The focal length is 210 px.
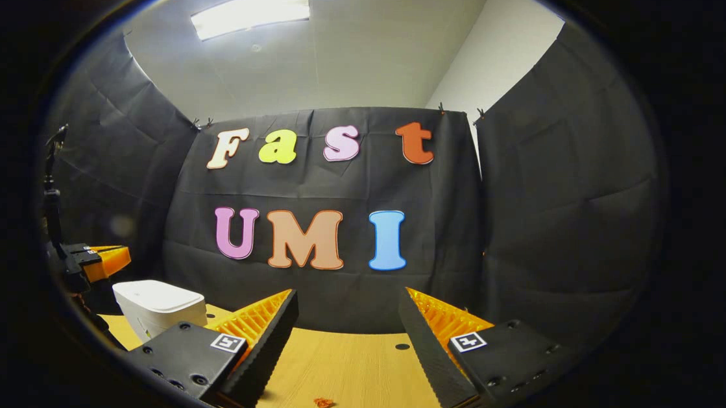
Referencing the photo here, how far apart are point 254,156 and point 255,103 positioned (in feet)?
4.75

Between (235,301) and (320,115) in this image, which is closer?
(235,301)

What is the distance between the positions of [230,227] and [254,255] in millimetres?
220

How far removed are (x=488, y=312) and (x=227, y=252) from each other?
128.0cm

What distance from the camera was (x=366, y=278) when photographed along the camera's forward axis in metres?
0.82

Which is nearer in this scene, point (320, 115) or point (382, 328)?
point (382, 328)

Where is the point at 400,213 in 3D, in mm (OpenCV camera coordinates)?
(166, 46, 927)

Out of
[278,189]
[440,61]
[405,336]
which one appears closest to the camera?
[405,336]

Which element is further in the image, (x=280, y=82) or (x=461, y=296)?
(x=280, y=82)

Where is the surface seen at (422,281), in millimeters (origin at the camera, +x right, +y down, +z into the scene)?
(250, 355, 805)

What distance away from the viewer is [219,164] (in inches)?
39.59

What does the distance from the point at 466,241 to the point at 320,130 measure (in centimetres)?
101.8

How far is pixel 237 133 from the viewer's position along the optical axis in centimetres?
108.4

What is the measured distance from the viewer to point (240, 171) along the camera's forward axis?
3.354 ft

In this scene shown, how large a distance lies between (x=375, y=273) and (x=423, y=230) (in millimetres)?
293

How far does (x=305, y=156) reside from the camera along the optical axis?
42.30 inches

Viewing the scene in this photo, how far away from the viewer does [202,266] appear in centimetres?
83.0

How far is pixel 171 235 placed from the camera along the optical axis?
85.2 cm

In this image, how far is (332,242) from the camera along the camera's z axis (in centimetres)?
88.5

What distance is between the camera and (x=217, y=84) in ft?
4.86

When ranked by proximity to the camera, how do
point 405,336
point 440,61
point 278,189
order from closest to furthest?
1. point 405,336
2. point 278,189
3. point 440,61

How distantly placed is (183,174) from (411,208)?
1.35 meters

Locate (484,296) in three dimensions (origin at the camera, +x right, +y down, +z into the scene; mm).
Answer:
(570, 462, 772)
